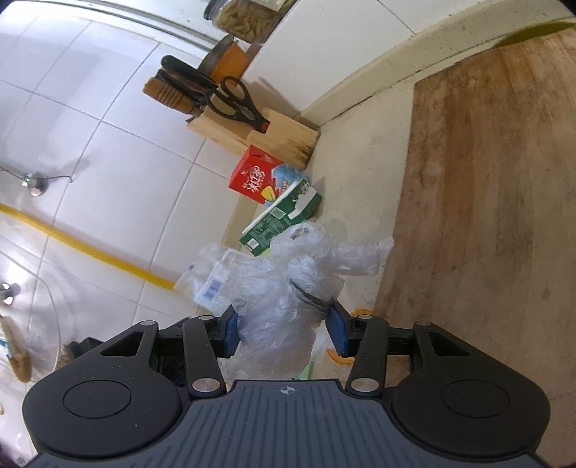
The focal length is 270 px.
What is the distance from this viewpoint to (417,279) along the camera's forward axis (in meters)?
0.155

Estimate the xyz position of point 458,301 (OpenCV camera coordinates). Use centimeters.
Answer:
(9.1, 3.2, 12.4)

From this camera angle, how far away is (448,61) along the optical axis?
0.214 m

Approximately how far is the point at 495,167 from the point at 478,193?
0.021 metres

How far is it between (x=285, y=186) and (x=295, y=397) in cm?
35.3

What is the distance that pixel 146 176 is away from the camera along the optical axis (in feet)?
1.607

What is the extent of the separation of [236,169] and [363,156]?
0.183 metres

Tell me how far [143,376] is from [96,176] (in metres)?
0.554

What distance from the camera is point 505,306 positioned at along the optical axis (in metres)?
0.099

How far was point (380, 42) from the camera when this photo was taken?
0.830ft

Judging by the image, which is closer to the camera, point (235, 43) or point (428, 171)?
point (428, 171)

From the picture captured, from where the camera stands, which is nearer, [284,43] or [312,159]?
[284,43]

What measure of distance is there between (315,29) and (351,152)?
177 millimetres

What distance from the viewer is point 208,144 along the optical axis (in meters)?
0.551

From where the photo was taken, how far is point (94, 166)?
1.421 ft

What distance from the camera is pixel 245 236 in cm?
39.0

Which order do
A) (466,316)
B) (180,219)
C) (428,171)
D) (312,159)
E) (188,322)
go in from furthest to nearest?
(180,219) → (312,159) → (428,171) → (466,316) → (188,322)

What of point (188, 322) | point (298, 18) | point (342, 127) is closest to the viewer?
point (188, 322)

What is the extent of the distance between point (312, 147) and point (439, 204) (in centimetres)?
31.8

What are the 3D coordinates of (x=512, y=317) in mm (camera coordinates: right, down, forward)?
(106, 36, 93)

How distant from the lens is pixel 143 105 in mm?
475

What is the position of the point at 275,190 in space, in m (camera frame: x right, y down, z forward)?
(-0.023, -0.076, 0.392)
